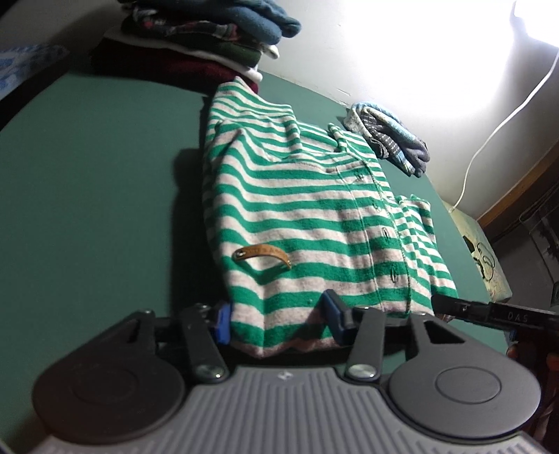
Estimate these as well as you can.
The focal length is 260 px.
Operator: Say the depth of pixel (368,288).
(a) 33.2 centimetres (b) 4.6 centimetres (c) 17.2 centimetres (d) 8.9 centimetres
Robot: c
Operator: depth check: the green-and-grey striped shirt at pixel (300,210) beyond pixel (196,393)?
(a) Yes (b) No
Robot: a
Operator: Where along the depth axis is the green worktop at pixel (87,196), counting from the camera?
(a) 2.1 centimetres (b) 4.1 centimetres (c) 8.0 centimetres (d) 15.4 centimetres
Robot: d
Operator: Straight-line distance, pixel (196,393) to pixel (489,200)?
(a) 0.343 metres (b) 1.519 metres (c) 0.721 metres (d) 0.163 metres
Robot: b
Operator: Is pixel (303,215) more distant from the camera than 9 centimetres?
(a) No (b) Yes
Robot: b
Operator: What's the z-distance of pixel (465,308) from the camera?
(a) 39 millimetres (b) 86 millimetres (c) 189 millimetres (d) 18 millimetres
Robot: c
